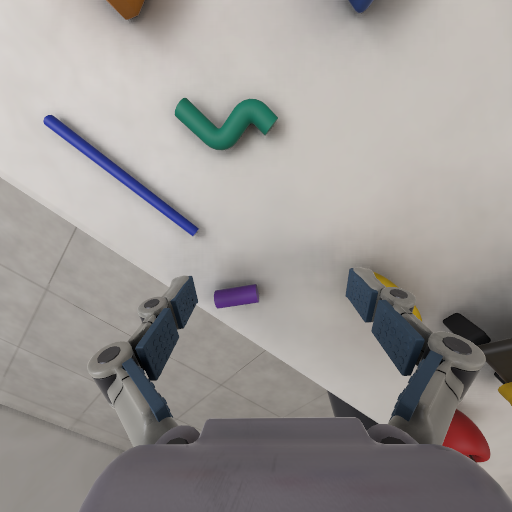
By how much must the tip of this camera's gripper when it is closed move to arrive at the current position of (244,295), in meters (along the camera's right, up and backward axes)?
(-0.019, -0.012, -0.022)

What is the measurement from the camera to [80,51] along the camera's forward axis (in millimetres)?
111

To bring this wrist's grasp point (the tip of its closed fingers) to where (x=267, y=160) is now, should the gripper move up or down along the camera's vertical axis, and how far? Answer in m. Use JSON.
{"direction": "up", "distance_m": 0.085}

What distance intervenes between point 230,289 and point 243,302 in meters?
0.016

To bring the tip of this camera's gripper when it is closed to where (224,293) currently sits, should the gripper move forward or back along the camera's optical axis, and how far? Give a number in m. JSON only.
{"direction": "forward", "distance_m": 0.026}

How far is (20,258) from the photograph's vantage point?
99.3cm

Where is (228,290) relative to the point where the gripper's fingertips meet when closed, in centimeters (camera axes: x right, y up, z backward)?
(-3.3, -0.9, -2.7)

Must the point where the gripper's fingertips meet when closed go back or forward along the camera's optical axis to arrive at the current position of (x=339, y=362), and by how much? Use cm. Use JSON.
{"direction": "forward", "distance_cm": 7.4}

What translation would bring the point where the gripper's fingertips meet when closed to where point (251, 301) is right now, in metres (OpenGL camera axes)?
(-0.014, -0.017, -0.023)

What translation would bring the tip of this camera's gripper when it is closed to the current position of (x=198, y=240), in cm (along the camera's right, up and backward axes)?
(-5.6, 3.3, -1.9)

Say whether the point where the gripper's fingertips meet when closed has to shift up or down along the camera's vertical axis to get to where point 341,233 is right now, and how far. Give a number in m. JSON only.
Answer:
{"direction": "up", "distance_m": 0.038}

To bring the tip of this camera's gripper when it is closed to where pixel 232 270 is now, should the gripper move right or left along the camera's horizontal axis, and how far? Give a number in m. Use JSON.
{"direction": "left", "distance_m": 0.030}

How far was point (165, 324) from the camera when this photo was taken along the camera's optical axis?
9.9 centimetres

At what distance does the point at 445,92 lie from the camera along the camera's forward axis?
11.4 centimetres

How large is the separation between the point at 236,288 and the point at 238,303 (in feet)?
0.041

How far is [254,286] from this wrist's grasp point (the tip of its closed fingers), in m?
0.028

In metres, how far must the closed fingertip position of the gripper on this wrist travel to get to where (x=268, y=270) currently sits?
0.030

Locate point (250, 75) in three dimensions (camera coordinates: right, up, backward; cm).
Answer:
(-0.3, 10.5, -11.3)

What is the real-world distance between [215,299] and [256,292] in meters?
0.035

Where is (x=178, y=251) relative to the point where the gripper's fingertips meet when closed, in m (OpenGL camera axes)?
(-0.074, 0.024, -0.023)
